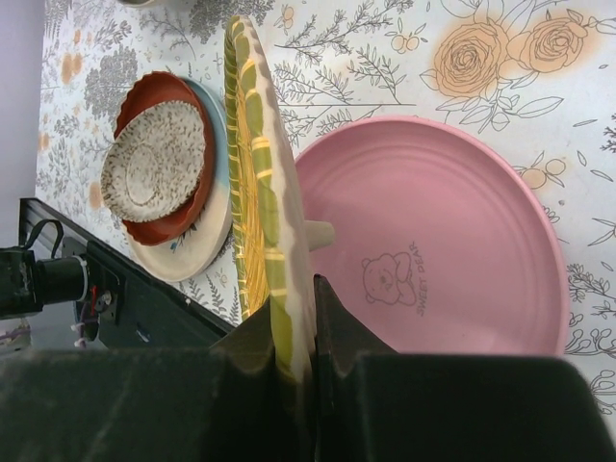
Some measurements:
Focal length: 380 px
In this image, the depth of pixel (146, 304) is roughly 0.449 meters.
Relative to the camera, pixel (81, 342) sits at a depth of 0.570 meters.
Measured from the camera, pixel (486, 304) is 0.209 meters away.
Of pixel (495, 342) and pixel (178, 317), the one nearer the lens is pixel (495, 342).
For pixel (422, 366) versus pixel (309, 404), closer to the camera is pixel (422, 366).
